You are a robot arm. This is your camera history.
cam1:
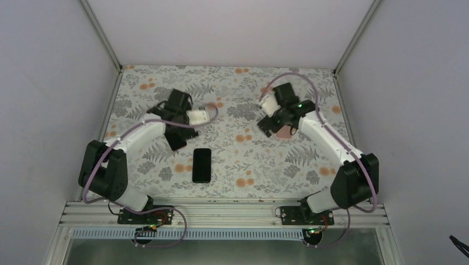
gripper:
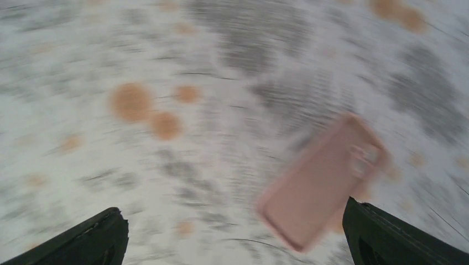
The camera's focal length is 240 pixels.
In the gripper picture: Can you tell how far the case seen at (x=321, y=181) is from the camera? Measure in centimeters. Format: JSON {"answer_cm": 25.8}
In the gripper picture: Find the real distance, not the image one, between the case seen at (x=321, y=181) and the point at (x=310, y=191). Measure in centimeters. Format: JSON {"answer_cm": 1.6}
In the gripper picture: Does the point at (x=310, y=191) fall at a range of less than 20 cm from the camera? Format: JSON {"answer": false}
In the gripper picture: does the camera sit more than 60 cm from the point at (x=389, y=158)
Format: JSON {"answer": false}
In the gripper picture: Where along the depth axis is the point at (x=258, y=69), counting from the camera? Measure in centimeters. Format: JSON {"answer_cm": 25.2}
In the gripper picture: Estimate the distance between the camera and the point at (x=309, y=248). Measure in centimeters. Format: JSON {"answer_cm": 25.4}
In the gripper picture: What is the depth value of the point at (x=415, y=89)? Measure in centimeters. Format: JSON {"answer_cm": 27.8}
